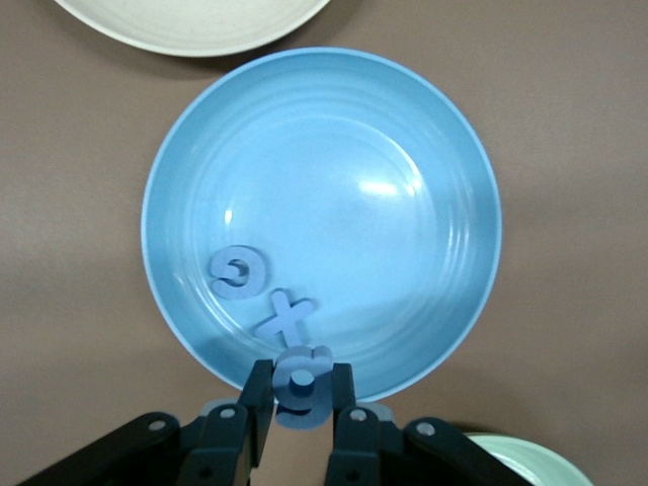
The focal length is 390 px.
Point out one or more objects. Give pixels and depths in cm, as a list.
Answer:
- blue letter [302, 384]: 14.7 cm
- blue plate [446, 162]: 22.9 cm

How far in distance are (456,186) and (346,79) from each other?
88 millimetres

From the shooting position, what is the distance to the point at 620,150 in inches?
9.95

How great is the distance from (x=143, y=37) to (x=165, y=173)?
0.07m

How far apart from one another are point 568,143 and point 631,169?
0.05 meters

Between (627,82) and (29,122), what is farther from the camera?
(627,82)

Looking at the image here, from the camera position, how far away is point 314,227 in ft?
0.77

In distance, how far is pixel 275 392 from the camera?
0.14 meters

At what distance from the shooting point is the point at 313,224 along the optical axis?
0.768 ft

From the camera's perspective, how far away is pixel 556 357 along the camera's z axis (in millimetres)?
261

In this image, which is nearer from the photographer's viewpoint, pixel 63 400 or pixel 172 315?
pixel 172 315

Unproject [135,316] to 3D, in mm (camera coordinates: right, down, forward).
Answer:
(-114, 41, 233)

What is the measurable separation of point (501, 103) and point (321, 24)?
0.394 feet

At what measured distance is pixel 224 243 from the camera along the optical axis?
0.23 metres

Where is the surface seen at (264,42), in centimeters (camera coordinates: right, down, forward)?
(-3.2, -10.6, 20.2)

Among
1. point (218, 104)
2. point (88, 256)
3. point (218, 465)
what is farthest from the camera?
point (88, 256)

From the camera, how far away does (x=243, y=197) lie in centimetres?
22.8

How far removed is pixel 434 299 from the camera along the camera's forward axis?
0.783 ft
